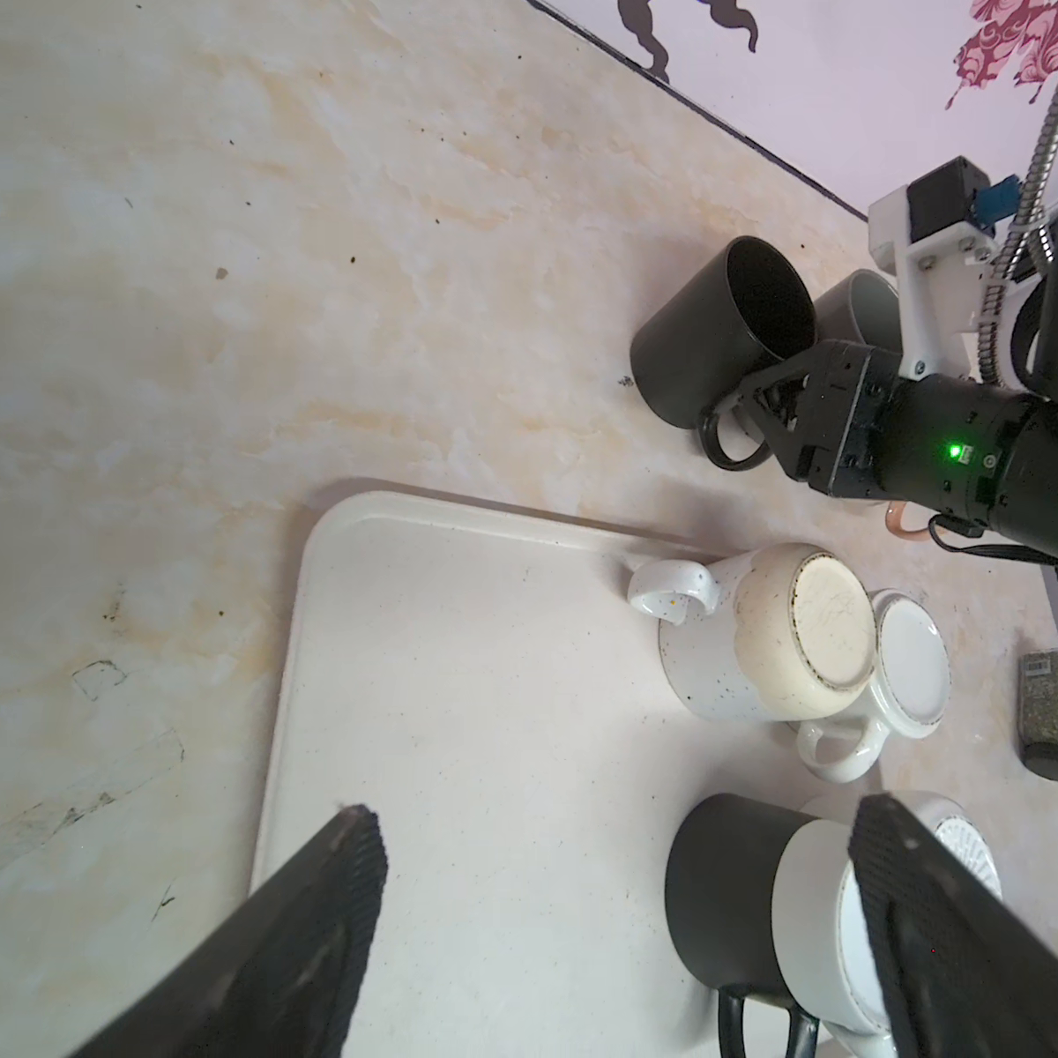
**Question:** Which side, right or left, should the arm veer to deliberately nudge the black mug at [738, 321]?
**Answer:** Right.

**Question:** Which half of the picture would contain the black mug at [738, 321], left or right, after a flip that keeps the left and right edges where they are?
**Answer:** Right.

